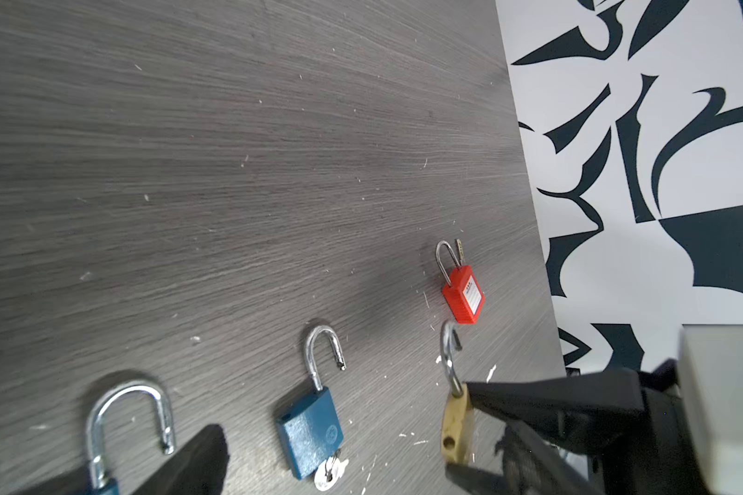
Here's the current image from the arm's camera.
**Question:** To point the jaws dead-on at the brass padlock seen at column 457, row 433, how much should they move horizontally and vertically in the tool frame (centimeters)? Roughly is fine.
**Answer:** It's 5 cm right and 5 cm down.

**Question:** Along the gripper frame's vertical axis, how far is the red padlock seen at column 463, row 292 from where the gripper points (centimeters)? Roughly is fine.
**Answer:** Move the gripper 8 cm down.

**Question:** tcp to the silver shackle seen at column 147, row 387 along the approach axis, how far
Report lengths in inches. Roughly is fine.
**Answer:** 2 in or so.

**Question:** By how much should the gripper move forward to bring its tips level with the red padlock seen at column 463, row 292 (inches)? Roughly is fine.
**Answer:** About 8 in along the axis.

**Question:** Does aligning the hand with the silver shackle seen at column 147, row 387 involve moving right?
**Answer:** no

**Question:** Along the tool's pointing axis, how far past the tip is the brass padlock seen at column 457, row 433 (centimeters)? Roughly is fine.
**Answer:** Around 4 cm to go.

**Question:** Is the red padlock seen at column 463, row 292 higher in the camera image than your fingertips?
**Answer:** Yes.

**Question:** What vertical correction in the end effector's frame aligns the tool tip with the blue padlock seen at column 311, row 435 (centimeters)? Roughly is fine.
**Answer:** Shift 8 cm down.

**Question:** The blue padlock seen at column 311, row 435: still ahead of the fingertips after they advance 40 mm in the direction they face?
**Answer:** yes

